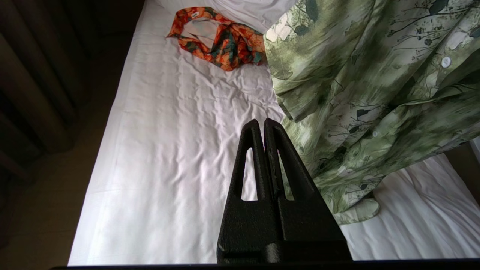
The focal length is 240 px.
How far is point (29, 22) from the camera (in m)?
1.205
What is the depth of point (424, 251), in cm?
63.6
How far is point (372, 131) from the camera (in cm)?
43.2
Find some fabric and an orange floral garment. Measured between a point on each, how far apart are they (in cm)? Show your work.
Fabric: pixel (185, 103), depth: about 87.5 cm
Orange floral garment: pixel (237, 49), depth: about 99.8 cm
Difference across the image: about 30.7 cm
Depth difference = 99.8 - 87.5 = 12.3 cm
Straight-line distance = sqrt(difference across the image^2 + depth difference^2) = sqrt(30.7^2 + 12.3^2) = 33.1 cm
